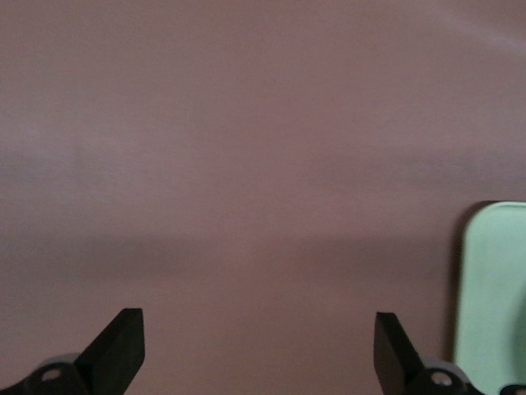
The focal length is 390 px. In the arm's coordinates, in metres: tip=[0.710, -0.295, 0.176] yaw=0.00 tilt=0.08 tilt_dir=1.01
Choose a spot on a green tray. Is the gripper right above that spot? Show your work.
Green tray: at (525, 249)
Where the gripper would land: (264, 253)
Gap right in the image ~ 0.234 m
Gap up in the image ~ -0.004 m
Image right, in the arm's axes = (cos(yaw), sin(yaw)) = (cos(0.00), sin(0.00)) = (1.000, 0.000)
Image up, in the arm's axes = (-sin(yaw), cos(yaw)) = (0.000, 1.000)
Move = gap right * image right + gap up * image up = 0.234 * (1.000, 0.000) + (-0.004) * (0.000, 1.000) = (0.234, -0.004) m
Goal = tip + move = (0.710, -0.295) + (0.234, -0.004) = (0.944, -0.299) m
Length of the move = sqrt(0.234**2 + (-0.004)**2) = 0.234 m
Lined up (within 0.02 m)? 0.234 >= 0.02, so no
